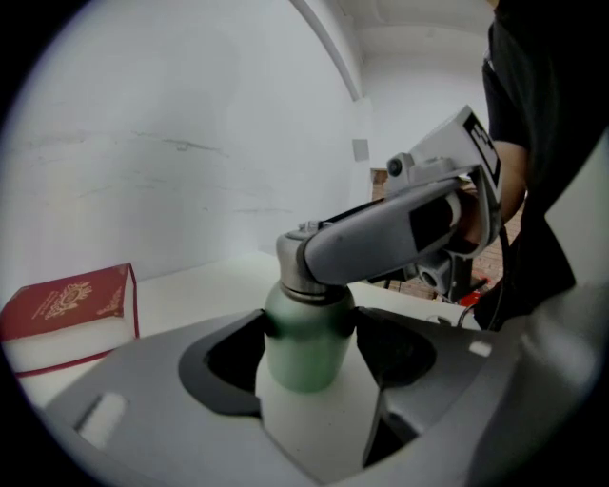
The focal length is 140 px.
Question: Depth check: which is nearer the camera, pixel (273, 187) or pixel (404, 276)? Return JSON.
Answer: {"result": "pixel (404, 276)"}

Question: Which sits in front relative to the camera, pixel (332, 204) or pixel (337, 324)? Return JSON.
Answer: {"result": "pixel (337, 324)"}

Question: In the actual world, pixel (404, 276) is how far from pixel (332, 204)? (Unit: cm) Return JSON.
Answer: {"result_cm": 91.6}

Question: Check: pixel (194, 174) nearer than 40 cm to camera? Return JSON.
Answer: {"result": true}

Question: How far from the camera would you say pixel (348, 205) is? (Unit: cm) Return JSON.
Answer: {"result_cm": 134.2}

